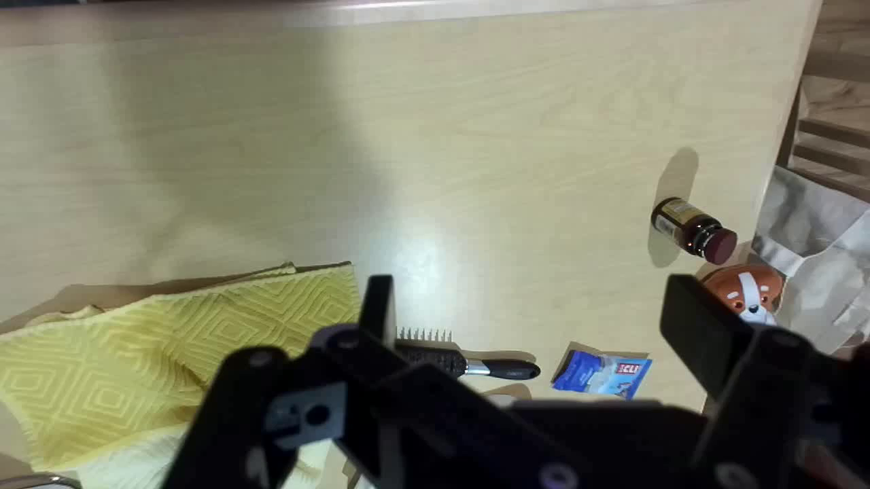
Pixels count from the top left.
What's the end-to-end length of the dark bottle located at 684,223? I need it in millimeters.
97 mm
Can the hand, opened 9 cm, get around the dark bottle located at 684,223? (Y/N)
Y
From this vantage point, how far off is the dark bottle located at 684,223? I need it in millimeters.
560 mm
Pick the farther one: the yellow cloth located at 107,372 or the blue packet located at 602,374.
the blue packet
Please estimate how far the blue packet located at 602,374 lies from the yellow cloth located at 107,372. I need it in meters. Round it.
0.60 m
